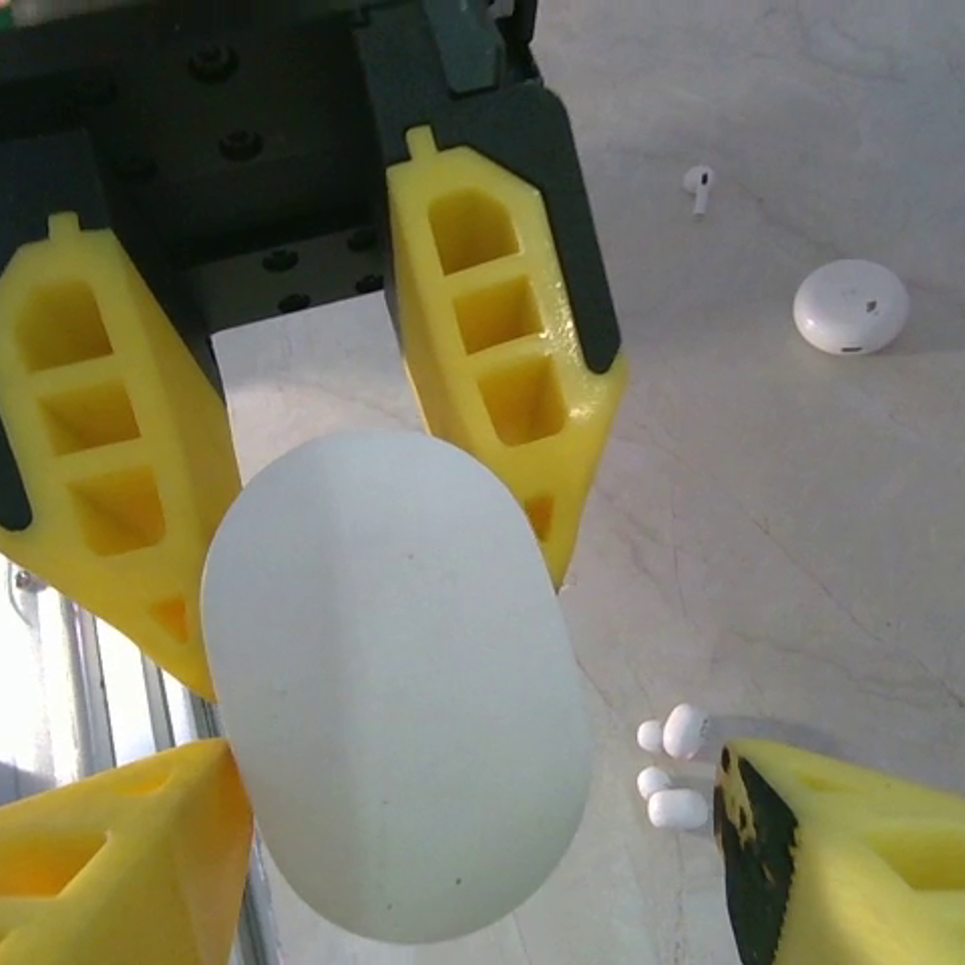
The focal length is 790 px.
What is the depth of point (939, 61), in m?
0.447
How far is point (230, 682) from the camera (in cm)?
8.4
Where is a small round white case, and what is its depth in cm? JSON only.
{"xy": [847, 306], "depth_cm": 36.1}
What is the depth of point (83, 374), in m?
0.096
